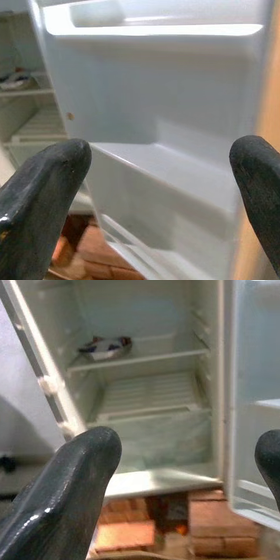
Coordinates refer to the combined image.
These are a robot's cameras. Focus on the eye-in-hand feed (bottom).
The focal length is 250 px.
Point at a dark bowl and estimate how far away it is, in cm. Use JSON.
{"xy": [105, 346], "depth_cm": 66.5}
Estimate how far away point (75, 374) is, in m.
0.690
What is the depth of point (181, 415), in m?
0.744
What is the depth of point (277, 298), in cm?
36.2
